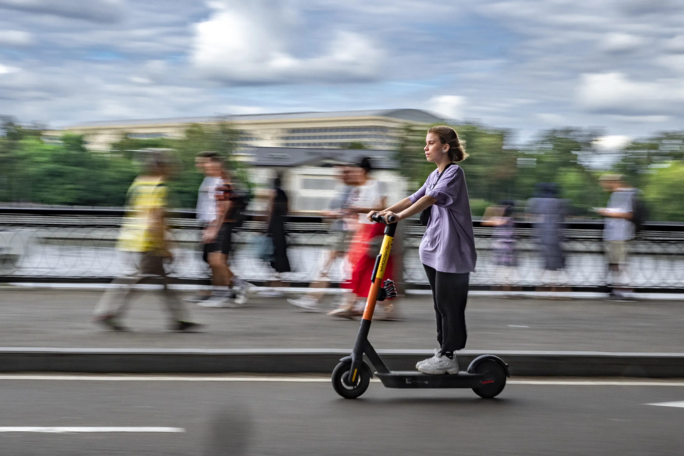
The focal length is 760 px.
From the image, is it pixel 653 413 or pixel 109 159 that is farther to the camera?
pixel 109 159

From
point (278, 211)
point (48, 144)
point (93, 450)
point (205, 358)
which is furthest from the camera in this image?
point (48, 144)

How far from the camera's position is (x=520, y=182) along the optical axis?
11.8 m

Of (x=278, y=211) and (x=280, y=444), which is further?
(x=278, y=211)

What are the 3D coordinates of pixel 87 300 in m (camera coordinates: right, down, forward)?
(-2.95, 0.84, 8.84)

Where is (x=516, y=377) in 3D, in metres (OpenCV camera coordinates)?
(1.32, 1.13, 5.76)

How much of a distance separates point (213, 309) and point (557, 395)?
4.49m

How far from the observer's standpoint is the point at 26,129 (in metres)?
36.9

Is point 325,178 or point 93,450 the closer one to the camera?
point 93,450

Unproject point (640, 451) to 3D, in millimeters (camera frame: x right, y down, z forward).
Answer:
(1524, 1143, 3893)

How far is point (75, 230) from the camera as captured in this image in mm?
10273

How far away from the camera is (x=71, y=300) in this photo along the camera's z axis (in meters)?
8.80

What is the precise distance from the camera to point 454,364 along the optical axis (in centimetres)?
494

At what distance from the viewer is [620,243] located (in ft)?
33.5

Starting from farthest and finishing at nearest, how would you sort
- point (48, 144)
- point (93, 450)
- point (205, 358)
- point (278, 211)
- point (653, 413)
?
1. point (48, 144)
2. point (278, 211)
3. point (205, 358)
4. point (653, 413)
5. point (93, 450)

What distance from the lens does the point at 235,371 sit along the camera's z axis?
5668 mm

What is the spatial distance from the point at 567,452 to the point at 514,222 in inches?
279

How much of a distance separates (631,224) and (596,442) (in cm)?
670

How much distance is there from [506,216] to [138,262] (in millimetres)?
5605

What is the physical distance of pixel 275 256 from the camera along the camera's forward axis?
970 centimetres

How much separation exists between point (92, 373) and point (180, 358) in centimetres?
63

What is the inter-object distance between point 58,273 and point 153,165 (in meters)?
4.24

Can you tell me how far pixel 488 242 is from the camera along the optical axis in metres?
10.8
